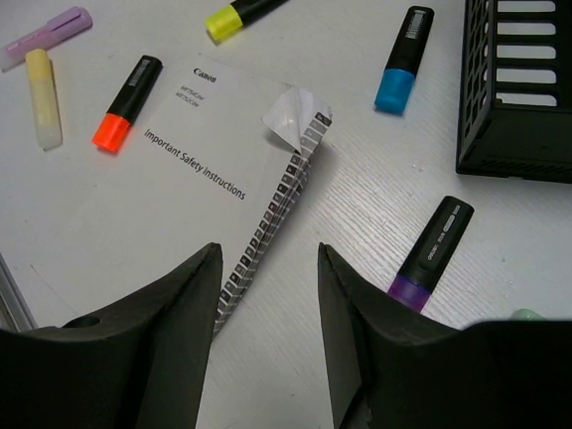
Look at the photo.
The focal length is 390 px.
> Tell me the distance from the viewpoint to the purple highlighter at (414, 284). Tell me briefly.
Around 0.276 m.
> I need the width of the pale yellow pen at (37, 60). Tell me briefly.
Something like 0.023 m.
> Does the blue highlighter at (400, 71) measure less than 0.01 m from side to side? (Y/N)
N
> longest dimension the orange highlighter at (122, 112)
Tell me briefly.
My estimate is 0.106 m.
> Tell me how far into the scene the orange highlighter at (122, 112) sits, measured from the camera. Tell me briefly.
I'd say 0.374 m.
> The white booklet at (202, 175) and the pale yellow pen at (37, 60): which one is nearer to the camera? Tell me briefly.
Pretty sure it's the white booklet.
> How wide does the orange highlighter at (122, 112) measure? Tell me briefly.
0.027 m, roughly.
